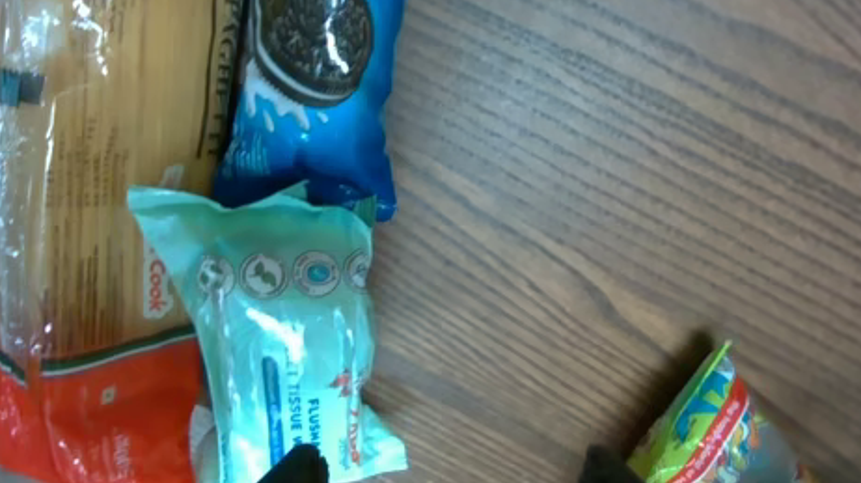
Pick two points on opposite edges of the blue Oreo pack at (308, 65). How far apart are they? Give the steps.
Real span ≈ 4.3 cm
Opposite edges: (245, 59), (390, 73)
Apparent span = √((390 - 245)² + (73 - 59)²) = 146 px
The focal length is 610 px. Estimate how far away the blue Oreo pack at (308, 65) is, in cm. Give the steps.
Distance from the camera = focal length × real span / apparent span = 610 × 4.3 / 146 = 18.0 cm
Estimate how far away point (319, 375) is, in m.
0.194
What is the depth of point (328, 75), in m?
0.177
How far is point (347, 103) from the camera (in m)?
0.182
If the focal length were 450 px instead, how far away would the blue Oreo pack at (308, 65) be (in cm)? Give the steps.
Distance from the camera = focal length × real span / apparent span = 450 × 4.3 / 146 = 13.3 cm
